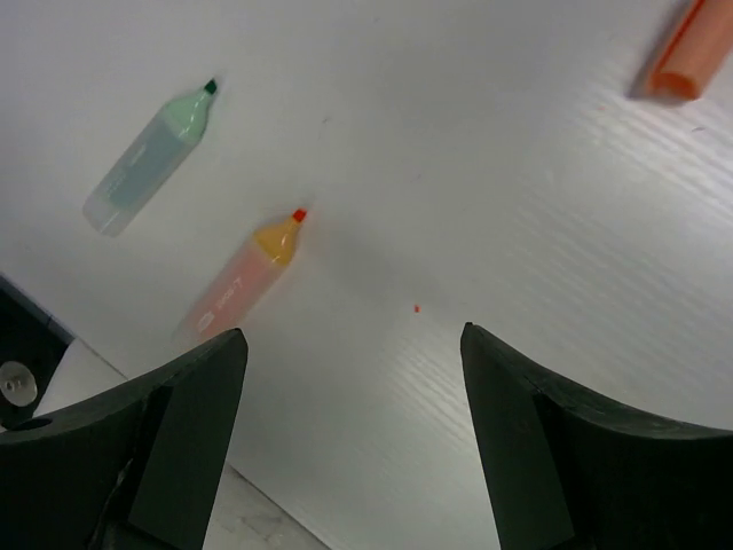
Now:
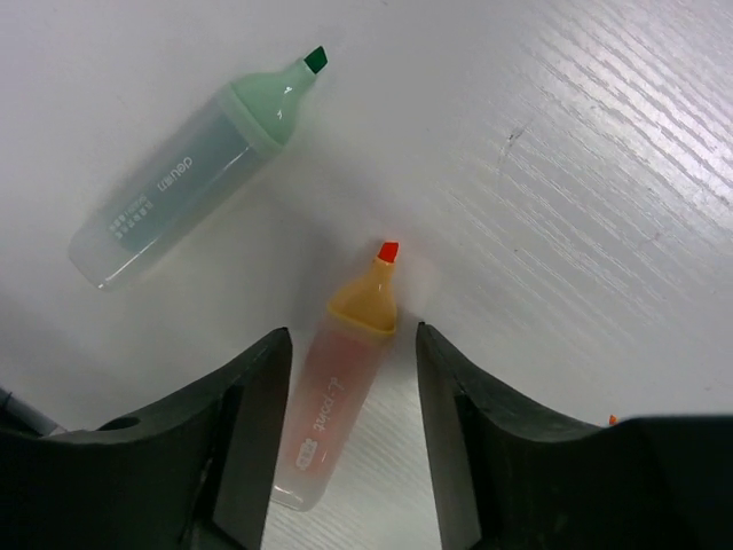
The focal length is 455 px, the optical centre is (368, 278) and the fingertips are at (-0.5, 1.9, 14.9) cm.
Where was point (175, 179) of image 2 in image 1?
[137, 159]
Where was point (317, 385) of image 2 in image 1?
[227, 280]
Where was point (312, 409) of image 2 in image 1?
[218, 294]
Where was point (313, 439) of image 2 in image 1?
[212, 312]
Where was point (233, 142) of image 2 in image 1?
[169, 137]
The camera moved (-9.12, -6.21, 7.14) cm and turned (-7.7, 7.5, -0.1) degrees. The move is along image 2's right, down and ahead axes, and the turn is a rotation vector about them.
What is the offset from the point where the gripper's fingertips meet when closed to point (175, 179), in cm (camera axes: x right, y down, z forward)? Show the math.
Same point in image 1: (137, 159)
Lens distortion: small
With the camera's turn undone = (137, 159) rotated by (7.7, -7.5, 0.1) degrees = (42, 77)
Parallax in x = 42 − 175 = -133 px
Pixels from centre = 42 − 368 = -326 px
Depth = (focal length × move right − pixels from centre × move ahead) ÷ parallax = (455 × (-9.12) − (-326) × 7.14) ÷ (-133) = (-4149.6 − (-2327.64)) ÷ (-133) = -1821.96 ÷ (-133) = 13.7 cm
Right of the camera = (x − centre x) × depth ÷ focal length = (175 − 368) × 13.7 ÷ 455 = -5.8 cm
Down from the camera = (y − centre y) × depth ÷ focal length = (179 − 278) × 13.7 ÷ 455 = -3.0 cm
Offset = (right, down, depth) − fingertips = (-5.8, -3.0, 13.7) − (-0.5, 1.9, 14.9) = (-5.3, -4.9, -1.2) cm
Would the fingertips close on that exact spot? no
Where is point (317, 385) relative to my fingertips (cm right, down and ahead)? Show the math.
Same point in image 1: (227, 280)
Lens distortion: small
With the camera's turn undone = (227, 280) rotated by (7.7, -7.5, 0.1) degrees = (157, 217)
Parallax in y = 217 − 385 = -168 px
Pixels from centre = 217 − 278 = -61 px
Depth = (focal length × move down − pixels from centre × move ahead) ÷ parallax = (455 × (-6.21) − (-61) × 7.14) ÷ (-168) = (-2825.55 − (-435.54)) ÷ (-168) = -2390.01 ÷ (-168) = 14.2 cm
Right of the camera = (x − centre x) × depth ÷ focal length = (317 − 368) × 14.2 ÷ 455 = -1.6 cm
Down from the camera = (y − centre y) × depth ÷ focal length = (385 − 278) × 14.2 ÷ 455 = 3.3 cm
Offset = (right, down, depth) − fingertips = (-1.6, 3.3, 14.2) − (-0.5, 1.9, 14.9) = (-1.1, 1.4, -0.7) cm
Would the fingertips close on that exact spot? yes
